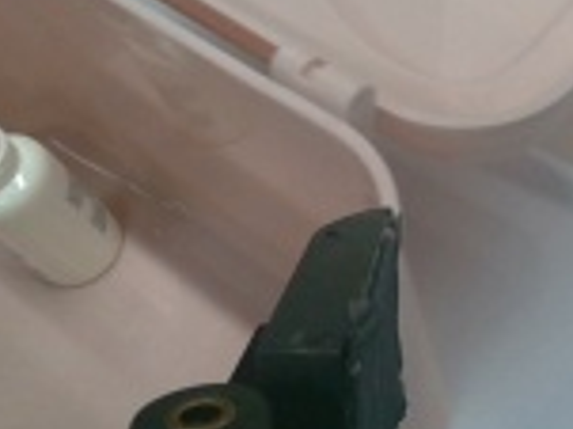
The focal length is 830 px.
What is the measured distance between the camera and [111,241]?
30.1 centimetres

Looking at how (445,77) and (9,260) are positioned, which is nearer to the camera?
(445,77)

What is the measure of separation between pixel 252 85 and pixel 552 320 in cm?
13.6

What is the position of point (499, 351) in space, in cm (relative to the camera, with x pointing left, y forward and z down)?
(-6.6, 25.0, 4.3)

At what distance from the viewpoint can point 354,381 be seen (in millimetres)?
75

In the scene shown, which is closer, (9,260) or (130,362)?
(130,362)

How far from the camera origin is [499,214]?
0.27 m

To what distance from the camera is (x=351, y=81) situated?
15.1 centimetres

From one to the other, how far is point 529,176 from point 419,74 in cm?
10.2

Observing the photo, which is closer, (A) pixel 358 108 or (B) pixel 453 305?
(A) pixel 358 108

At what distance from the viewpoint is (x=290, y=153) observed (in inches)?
7.07

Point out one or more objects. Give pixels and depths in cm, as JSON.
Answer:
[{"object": "small white bottle", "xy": [28, 199], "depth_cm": 26.5}]

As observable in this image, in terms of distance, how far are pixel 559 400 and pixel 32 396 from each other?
169 millimetres

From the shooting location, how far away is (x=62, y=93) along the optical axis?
28.6 centimetres

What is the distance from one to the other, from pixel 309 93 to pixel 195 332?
5.65 inches

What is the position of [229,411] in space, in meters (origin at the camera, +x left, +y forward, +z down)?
(0.004, 0.073, 0.017)

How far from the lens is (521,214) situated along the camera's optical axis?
0.888ft

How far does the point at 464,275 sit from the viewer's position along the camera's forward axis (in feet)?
0.87
